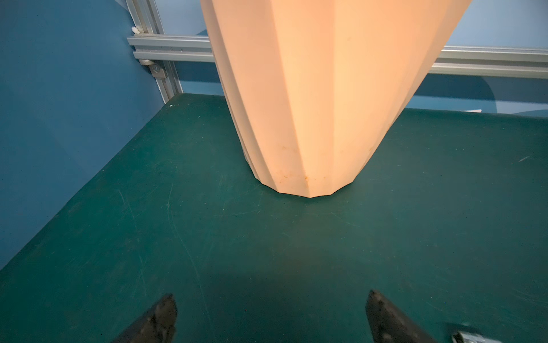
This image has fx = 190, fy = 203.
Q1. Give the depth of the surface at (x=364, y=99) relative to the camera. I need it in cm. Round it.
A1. 12 centimetres

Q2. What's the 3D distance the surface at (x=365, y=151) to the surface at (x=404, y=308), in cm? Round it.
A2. 12 centimetres

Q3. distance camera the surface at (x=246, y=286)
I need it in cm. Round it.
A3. 15 centimetres

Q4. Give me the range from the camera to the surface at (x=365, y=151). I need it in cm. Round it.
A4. 17 centimetres

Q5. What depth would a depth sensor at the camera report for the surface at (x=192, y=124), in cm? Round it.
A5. 30 centimetres

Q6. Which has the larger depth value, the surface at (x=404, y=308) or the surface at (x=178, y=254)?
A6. the surface at (x=178, y=254)

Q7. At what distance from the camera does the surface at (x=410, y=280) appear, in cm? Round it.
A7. 16 centimetres

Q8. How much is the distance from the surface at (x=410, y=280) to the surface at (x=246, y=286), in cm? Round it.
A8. 13 centimetres

